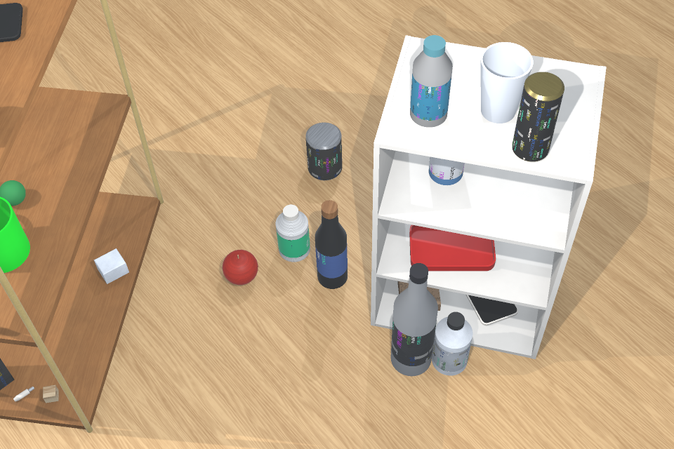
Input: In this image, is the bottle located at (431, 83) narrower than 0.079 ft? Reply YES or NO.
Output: NO.
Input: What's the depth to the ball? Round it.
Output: 5 ft, roughly.
